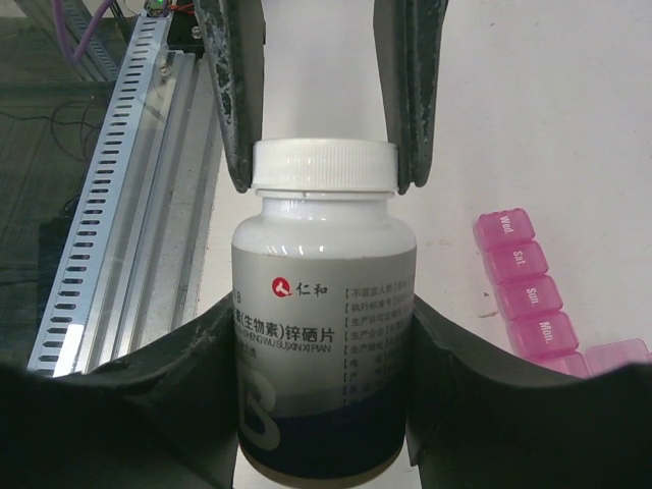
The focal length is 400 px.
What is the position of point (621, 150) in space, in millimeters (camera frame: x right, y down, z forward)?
(270, -89, 360)

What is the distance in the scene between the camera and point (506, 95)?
0.388 m

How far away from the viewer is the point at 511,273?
0.975 feet

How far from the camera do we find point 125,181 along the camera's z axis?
0.370 m

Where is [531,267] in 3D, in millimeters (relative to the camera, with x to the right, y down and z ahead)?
(154, 15, 297)

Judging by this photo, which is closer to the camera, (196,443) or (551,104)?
(196,443)

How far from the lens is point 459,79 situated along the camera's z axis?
1.305 feet

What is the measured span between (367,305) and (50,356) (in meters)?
0.325

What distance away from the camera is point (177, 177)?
1.214 ft

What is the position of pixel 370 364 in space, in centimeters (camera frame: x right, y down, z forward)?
(1.0, 2.8, 9.6)

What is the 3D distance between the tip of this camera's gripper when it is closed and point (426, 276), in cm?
19.0

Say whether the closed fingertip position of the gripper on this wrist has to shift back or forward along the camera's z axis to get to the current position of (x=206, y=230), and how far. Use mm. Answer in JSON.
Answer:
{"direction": "forward", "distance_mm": 197}

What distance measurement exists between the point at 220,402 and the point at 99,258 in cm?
29.8

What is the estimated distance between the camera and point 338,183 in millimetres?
90

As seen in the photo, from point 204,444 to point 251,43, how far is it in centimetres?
10.1

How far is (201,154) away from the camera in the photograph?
37.8cm

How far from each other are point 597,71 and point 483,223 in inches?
9.12

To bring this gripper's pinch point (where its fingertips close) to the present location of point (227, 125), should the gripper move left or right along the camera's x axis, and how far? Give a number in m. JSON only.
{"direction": "left", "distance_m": 0.023}

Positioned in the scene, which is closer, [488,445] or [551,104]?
[488,445]

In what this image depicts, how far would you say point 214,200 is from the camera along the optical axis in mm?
355

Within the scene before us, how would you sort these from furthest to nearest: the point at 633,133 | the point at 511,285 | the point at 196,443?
the point at 633,133
the point at 511,285
the point at 196,443

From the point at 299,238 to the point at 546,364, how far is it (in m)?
0.256

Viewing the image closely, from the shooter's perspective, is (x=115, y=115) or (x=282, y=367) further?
(x=115, y=115)

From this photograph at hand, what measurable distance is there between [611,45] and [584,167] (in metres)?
0.161

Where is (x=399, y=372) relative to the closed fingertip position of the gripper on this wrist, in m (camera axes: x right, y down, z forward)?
(0.021, 0.016, -0.044)

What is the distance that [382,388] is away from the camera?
3.90 inches

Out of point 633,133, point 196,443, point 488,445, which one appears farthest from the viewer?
point 633,133
